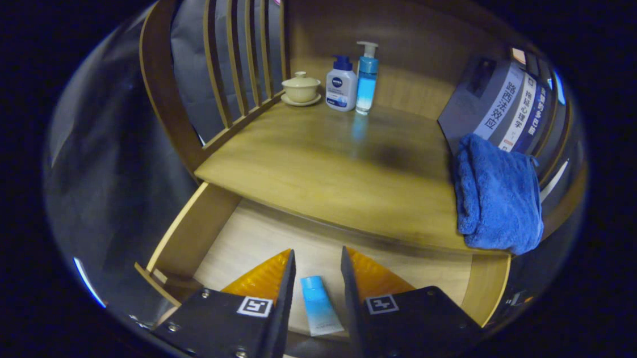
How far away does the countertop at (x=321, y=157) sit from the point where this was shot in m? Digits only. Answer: 0.262
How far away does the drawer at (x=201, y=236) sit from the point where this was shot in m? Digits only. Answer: 0.248
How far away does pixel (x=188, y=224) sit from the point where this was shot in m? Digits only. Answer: 0.216
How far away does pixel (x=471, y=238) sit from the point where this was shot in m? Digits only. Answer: 0.137
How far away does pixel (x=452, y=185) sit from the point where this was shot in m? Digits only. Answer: 0.221
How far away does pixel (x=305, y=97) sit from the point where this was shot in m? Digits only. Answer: 0.360
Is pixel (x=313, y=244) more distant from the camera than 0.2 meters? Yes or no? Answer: yes
